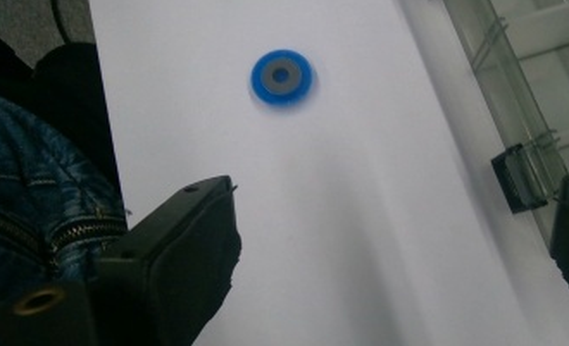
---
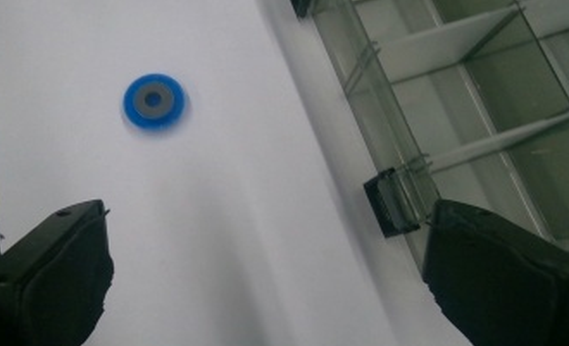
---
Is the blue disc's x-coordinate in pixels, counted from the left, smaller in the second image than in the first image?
Yes.
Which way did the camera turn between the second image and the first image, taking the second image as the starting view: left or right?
Left.
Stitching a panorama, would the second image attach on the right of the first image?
Yes.
